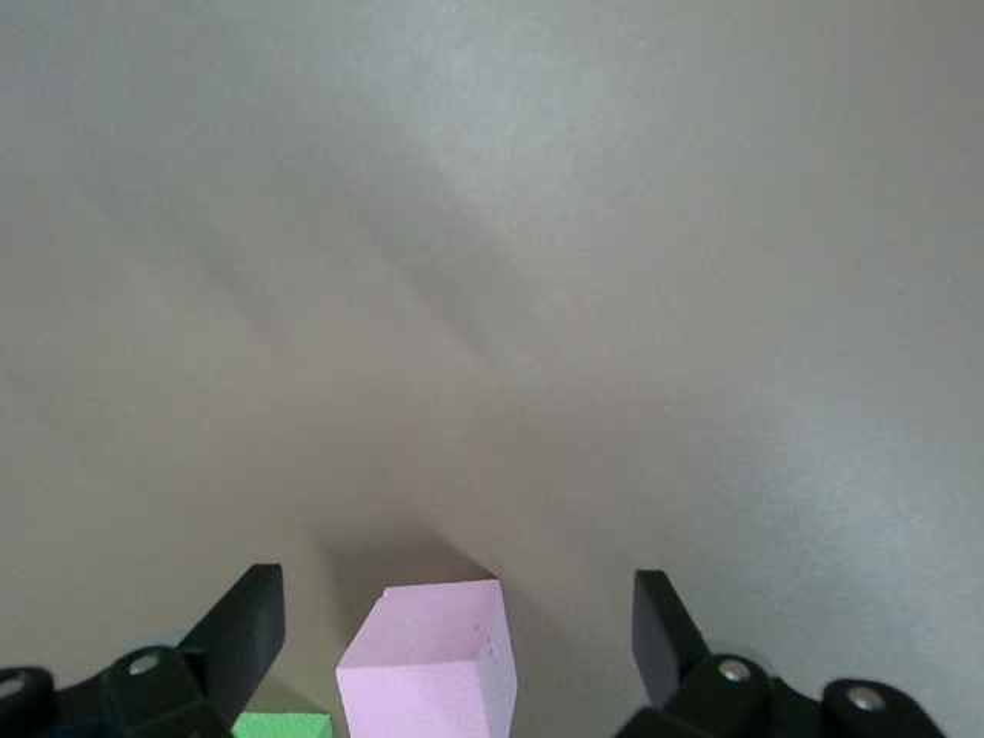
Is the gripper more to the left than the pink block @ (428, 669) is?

no

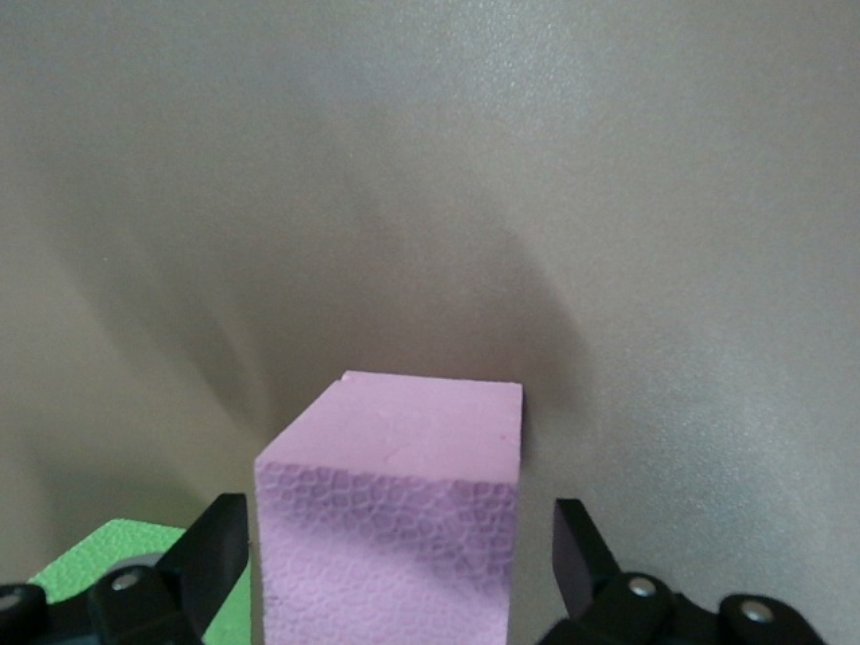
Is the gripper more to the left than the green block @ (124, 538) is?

no

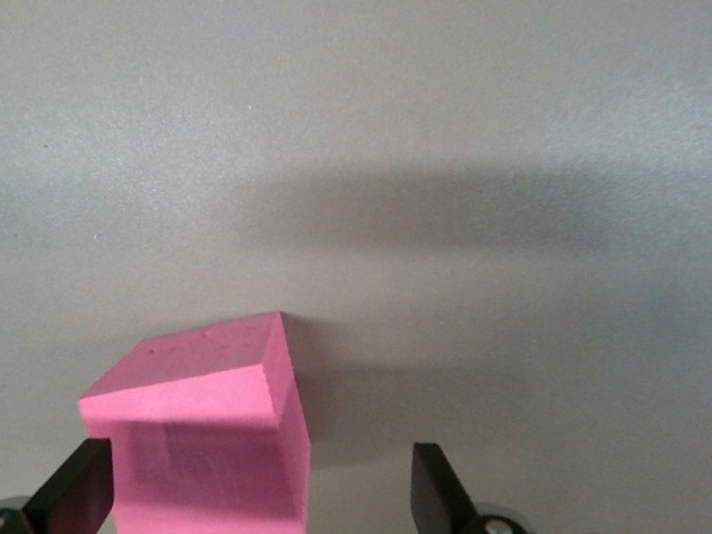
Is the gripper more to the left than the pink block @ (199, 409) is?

no

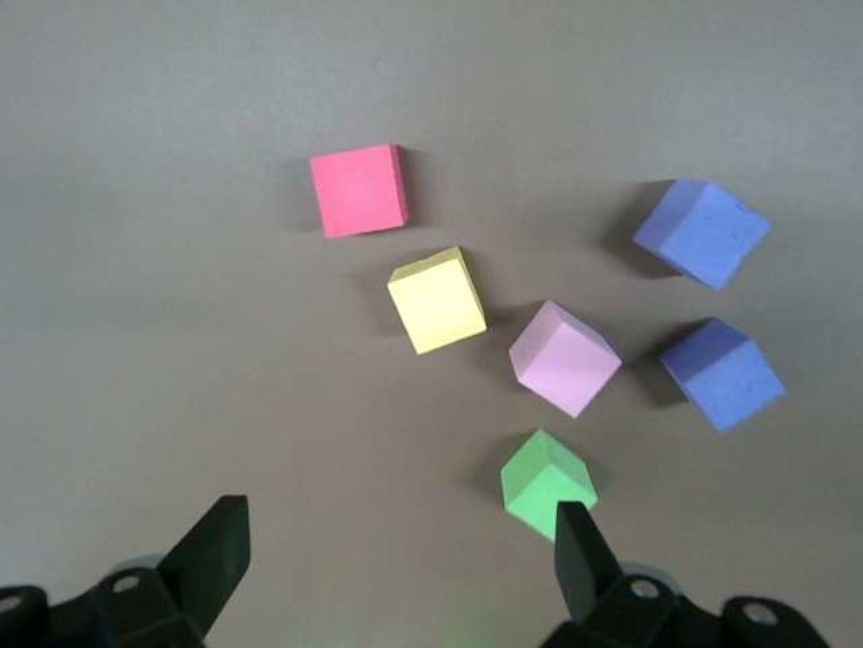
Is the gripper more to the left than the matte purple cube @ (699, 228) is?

yes

